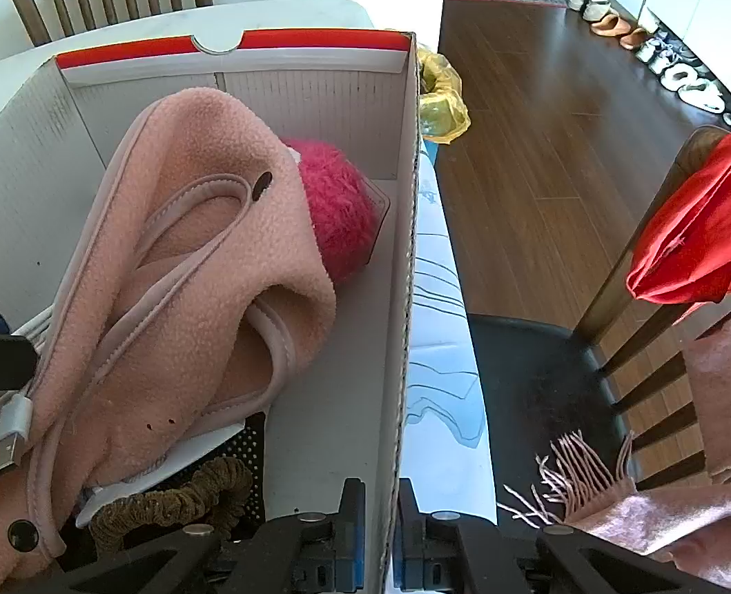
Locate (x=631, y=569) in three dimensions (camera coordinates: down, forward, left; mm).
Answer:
(43, 66, -43)

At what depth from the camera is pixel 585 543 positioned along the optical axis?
0.245 feet

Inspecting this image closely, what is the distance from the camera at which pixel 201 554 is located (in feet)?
0.233

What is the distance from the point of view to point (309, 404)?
22.9cm

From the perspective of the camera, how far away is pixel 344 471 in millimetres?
208

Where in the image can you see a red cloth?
(711,233)

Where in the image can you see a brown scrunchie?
[172, 502]

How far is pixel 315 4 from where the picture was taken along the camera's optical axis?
0.533 meters

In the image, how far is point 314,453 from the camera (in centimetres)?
21.5

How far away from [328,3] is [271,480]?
0.530 m

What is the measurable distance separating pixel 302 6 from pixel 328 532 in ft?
1.971

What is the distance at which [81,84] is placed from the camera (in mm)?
225

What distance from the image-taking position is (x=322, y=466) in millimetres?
211

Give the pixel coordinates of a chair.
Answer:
(607, 323)

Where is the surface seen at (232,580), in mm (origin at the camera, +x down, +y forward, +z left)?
(42, 67, 21)
